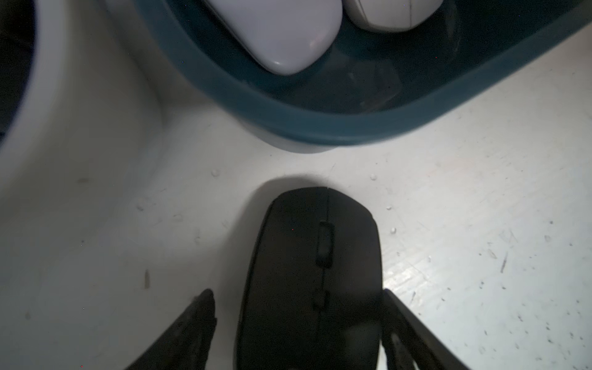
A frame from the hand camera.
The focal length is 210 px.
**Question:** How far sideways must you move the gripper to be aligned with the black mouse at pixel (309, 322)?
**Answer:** 5 mm to the right.

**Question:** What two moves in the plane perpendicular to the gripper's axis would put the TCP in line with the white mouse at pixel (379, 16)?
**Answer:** 42 mm to the right, then 110 mm up.

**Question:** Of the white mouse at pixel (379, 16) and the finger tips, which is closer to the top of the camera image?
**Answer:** The white mouse at pixel (379, 16).

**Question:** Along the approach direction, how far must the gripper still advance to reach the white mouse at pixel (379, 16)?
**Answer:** 64 mm.

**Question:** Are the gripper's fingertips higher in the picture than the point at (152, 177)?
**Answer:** No.

